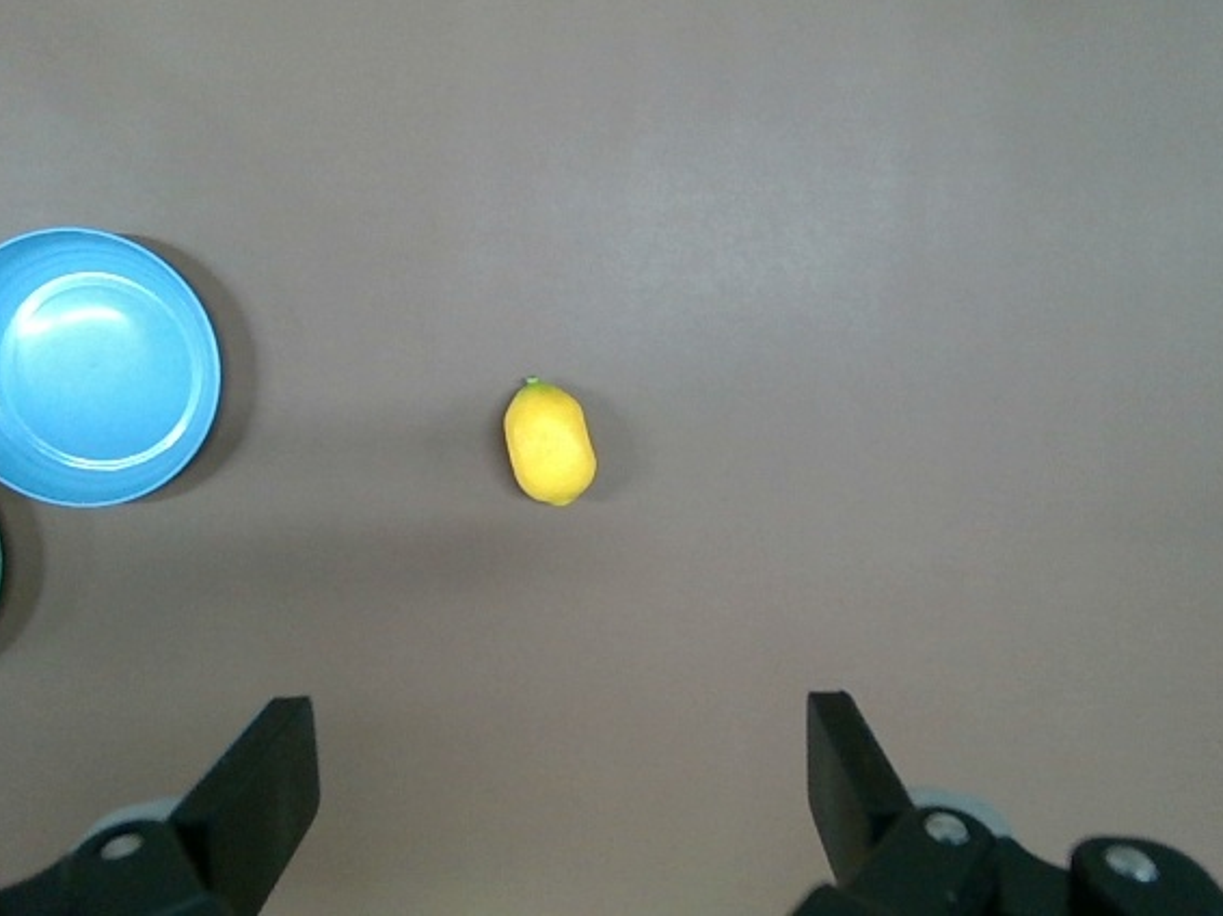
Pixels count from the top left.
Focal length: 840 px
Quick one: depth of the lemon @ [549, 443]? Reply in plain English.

About 56.5 cm.

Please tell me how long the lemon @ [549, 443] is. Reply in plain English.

around 9.4 cm

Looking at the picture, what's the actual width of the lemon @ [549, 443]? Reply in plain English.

Best guess: 6.0 cm.

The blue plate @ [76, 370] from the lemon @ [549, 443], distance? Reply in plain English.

The distance is about 35.3 cm.

